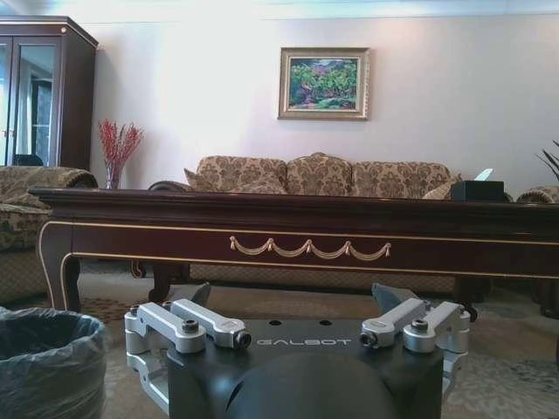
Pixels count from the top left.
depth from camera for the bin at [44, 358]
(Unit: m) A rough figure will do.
0.42 m

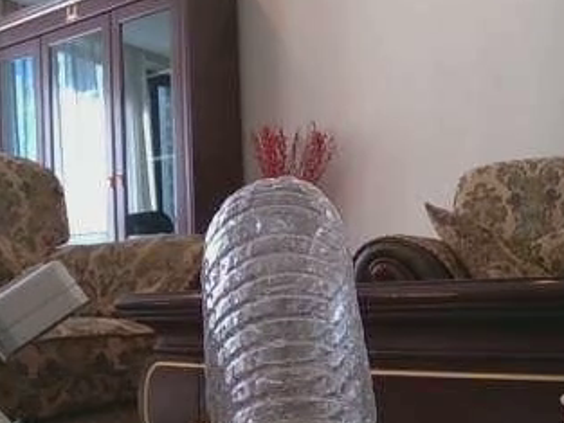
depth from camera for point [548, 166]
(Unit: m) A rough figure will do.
2.51 m

